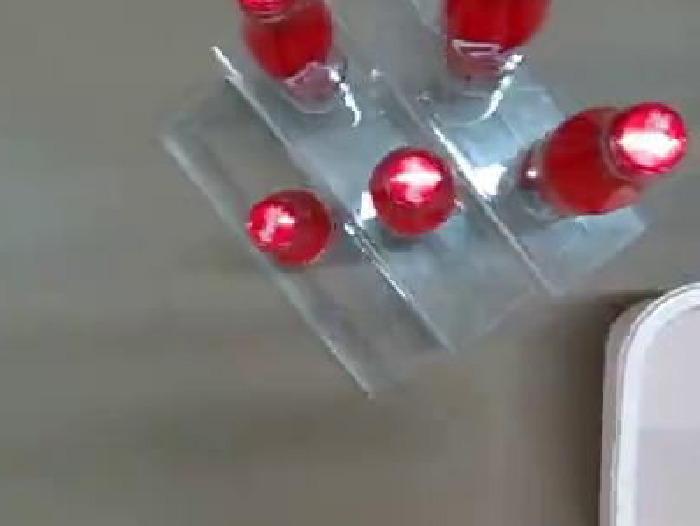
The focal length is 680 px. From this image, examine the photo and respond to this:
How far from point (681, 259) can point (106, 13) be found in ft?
1.742

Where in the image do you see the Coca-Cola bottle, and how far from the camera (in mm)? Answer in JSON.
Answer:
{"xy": [287, 25], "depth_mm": 355}

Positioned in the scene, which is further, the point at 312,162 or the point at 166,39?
the point at 166,39

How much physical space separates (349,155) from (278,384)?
221mm

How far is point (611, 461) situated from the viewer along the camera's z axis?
1.559ft

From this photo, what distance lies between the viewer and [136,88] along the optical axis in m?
0.608

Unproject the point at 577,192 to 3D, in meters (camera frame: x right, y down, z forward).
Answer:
(0.106, -0.033, 0.310)

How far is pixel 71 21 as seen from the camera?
2.004 feet

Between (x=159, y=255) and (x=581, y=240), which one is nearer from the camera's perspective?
(x=581, y=240)

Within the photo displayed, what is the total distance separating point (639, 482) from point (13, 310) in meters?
0.574

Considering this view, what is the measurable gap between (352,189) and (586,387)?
0.272 m

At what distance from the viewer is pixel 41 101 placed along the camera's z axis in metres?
0.617

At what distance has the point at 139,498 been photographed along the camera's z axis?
623 millimetres

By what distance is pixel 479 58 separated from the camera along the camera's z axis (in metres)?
0.350

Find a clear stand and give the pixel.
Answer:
(386, 264)

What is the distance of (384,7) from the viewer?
1.860ft

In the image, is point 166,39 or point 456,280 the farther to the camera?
point 166,39

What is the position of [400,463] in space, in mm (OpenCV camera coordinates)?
(45, 179, 597)

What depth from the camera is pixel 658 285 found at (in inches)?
22.30
